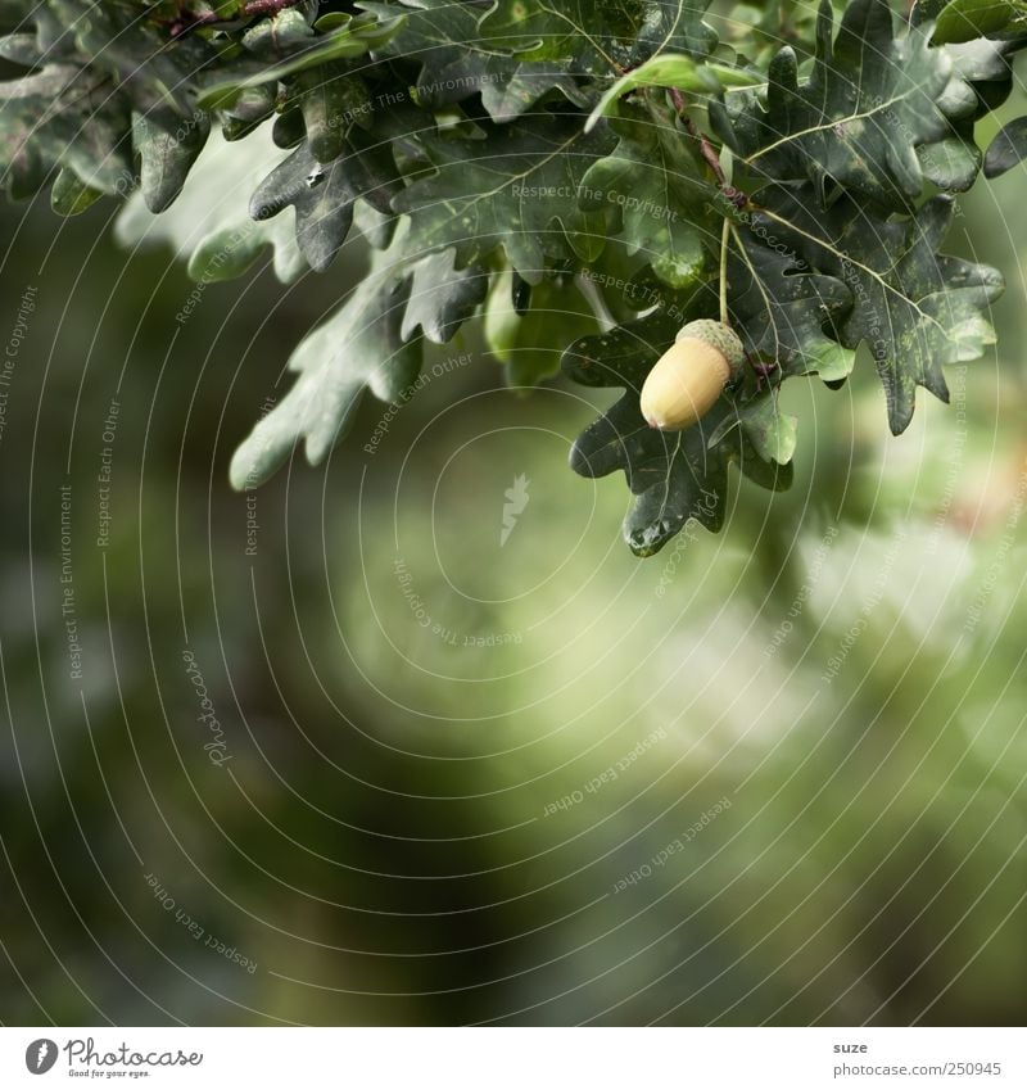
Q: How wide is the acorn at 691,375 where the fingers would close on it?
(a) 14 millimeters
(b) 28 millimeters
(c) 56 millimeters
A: (a) 14 millimeters
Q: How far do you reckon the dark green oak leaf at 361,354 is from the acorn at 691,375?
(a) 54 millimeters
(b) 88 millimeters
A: (b) 88 millimeters
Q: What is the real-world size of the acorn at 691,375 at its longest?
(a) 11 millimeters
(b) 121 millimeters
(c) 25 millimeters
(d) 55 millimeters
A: (c) 25 millimeters
